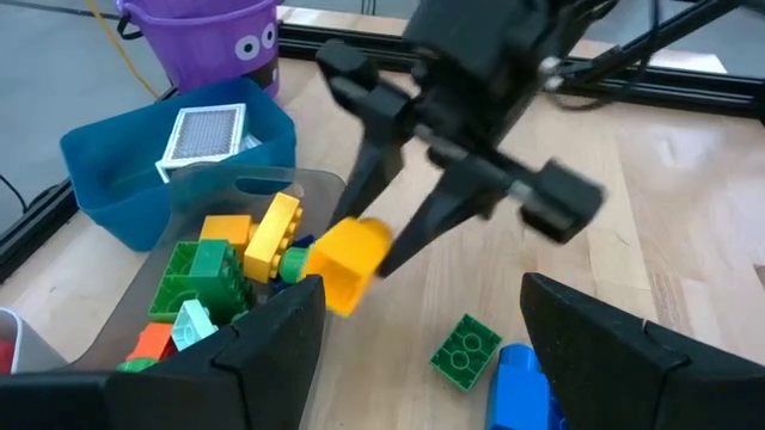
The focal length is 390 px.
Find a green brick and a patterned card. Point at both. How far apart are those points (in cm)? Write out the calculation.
Green brick: at (466, 350), depth ≈ 27.2 cm
Patterned card: at (206, 135), depth ≈ 36.6 cm
Gap across the image ≈ 28.5 cm
Depth gap = 36.6 − 27.2 = 9.4 cm
Total distance = √(gap across the image² + depth gap²) = √(28.5² + 9.4²) = 30.0 cm
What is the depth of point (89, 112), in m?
2.015
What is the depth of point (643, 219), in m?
0.377
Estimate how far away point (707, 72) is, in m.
0.529
